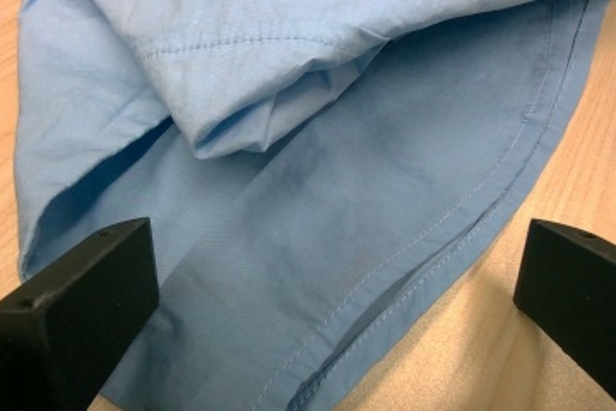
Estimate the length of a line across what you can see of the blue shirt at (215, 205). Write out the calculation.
Real size ≈ 12.9 cm
Edge pixels: (17, 205), (517, 205)
Size in pixels = 517 − 17 = 500 px
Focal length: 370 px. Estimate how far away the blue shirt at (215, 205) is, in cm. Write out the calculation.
Distance from the camera = focal length × real size / size in pixels = 370 × 12.9 / 500 = 9.5 cm
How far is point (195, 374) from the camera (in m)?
0.086
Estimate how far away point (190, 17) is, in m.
0.102
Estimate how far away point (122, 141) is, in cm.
9.6
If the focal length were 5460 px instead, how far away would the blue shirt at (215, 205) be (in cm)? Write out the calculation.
Distance from the camera = focal length × real size / size in pixels = 5460 × 12.9 / 500 = 140.9 cm
